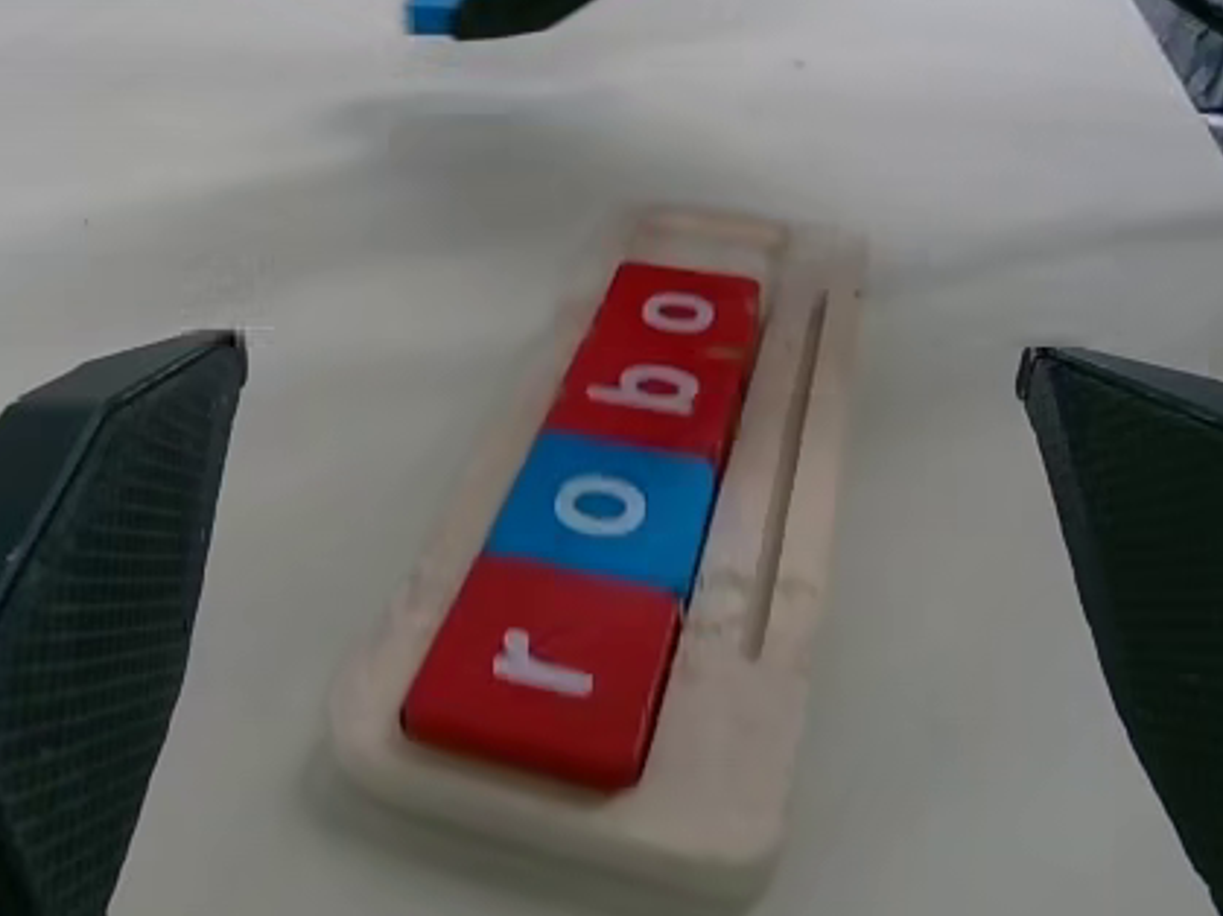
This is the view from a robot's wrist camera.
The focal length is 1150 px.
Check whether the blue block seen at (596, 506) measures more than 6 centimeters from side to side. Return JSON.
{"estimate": false}

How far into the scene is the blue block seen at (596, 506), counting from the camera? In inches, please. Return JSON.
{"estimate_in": 6.9}

